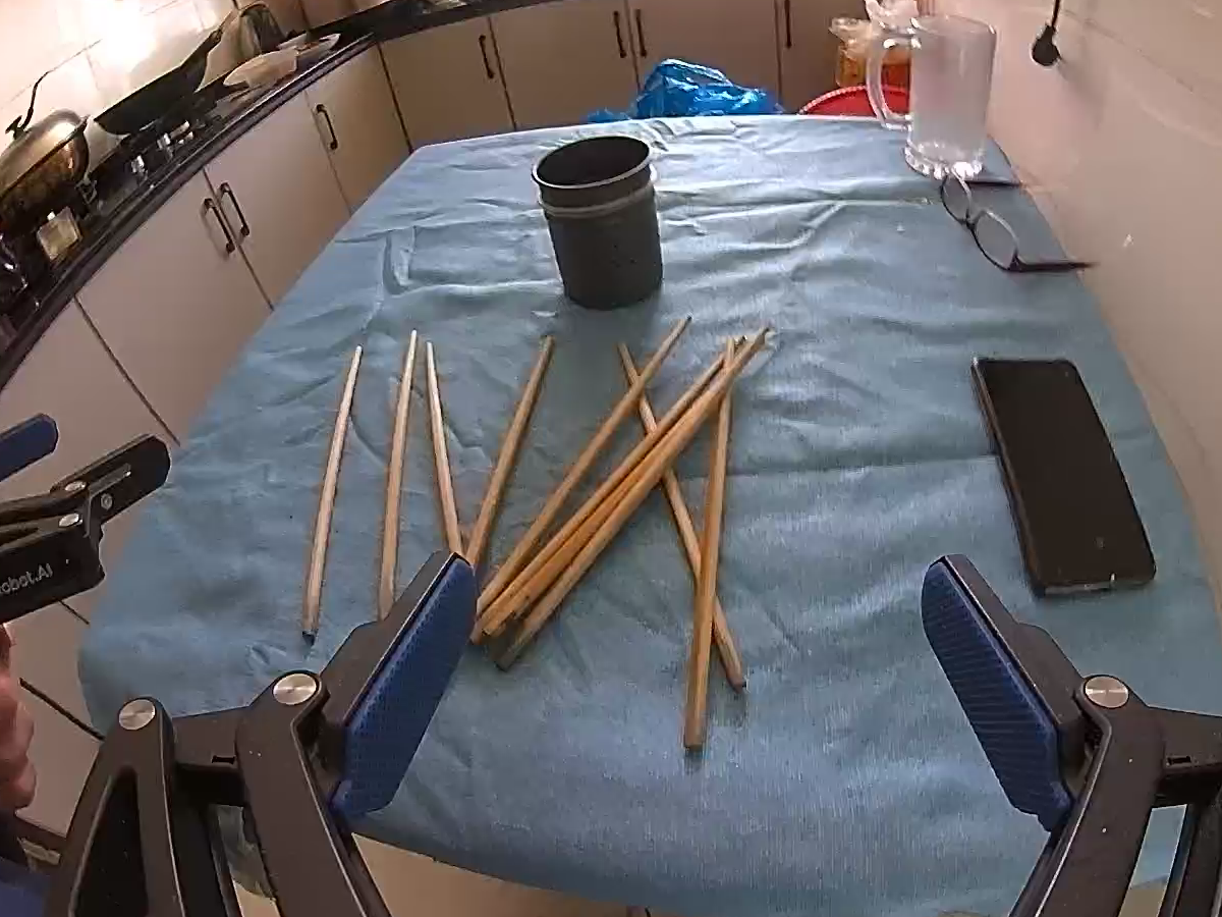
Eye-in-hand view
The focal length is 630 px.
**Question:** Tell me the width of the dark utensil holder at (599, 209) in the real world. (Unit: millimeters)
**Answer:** Around 72 mm

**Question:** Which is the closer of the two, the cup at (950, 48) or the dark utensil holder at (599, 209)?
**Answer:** The dark utensil holder

